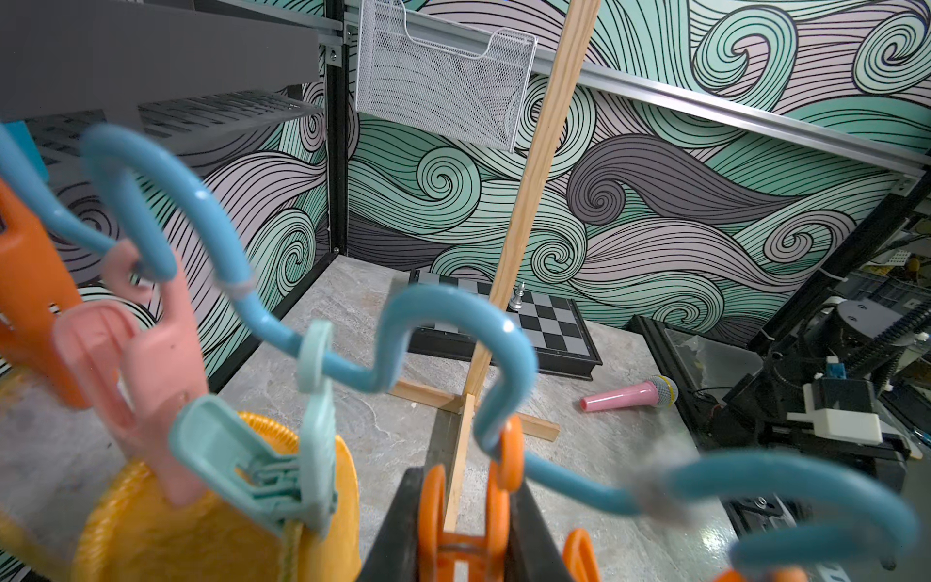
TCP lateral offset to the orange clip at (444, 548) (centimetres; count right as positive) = -0.3
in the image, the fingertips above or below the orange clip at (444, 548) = above
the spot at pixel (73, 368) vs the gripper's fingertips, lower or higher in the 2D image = higher
